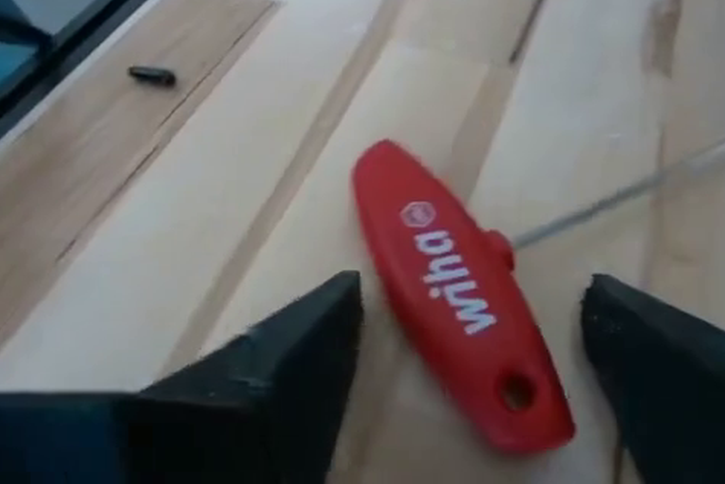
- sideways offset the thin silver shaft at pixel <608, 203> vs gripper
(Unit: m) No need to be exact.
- 0.03 m to the right
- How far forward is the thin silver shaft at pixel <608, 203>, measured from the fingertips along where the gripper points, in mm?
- 5 mm
